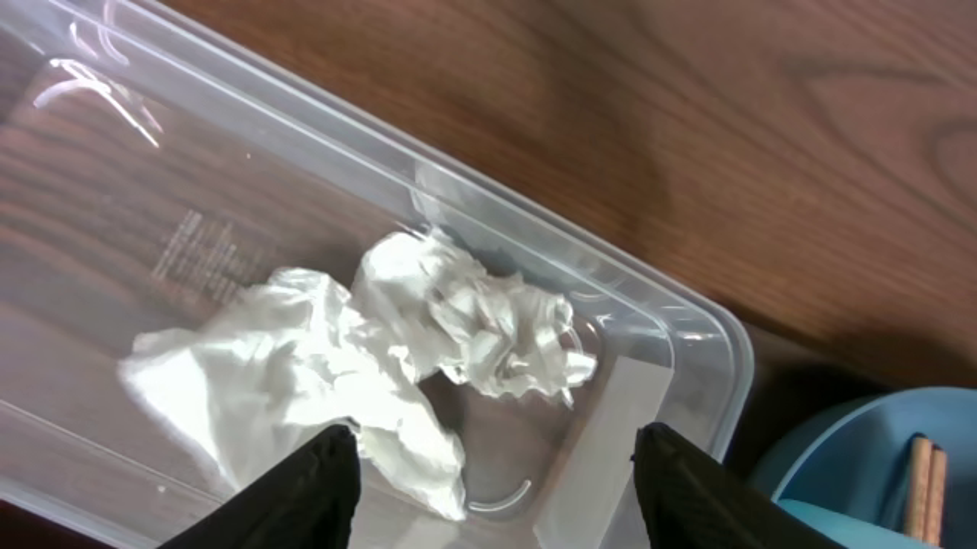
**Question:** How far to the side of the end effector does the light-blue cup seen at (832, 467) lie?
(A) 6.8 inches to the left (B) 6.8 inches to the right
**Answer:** B

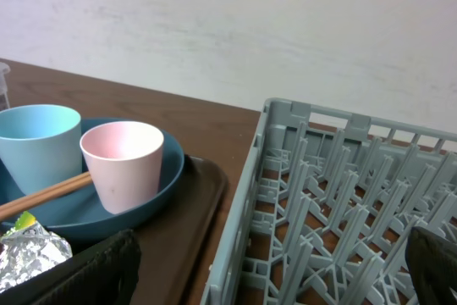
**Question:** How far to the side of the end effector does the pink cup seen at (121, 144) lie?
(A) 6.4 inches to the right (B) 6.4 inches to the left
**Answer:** B

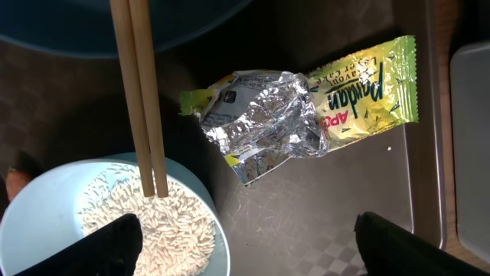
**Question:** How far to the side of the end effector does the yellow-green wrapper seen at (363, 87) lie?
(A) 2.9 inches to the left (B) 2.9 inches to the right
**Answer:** B

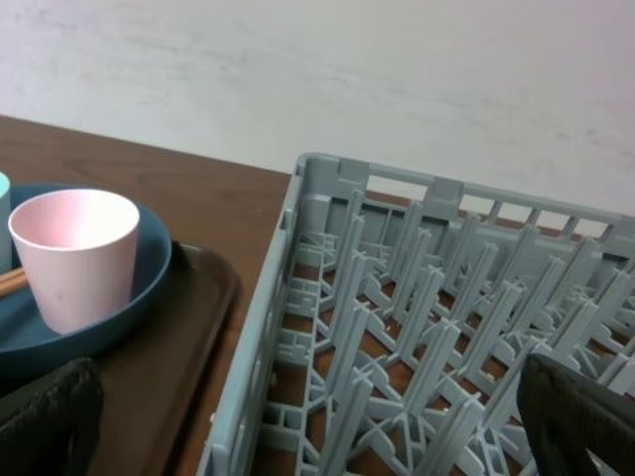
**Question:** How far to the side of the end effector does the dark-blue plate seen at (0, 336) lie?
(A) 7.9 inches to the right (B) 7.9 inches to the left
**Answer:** B

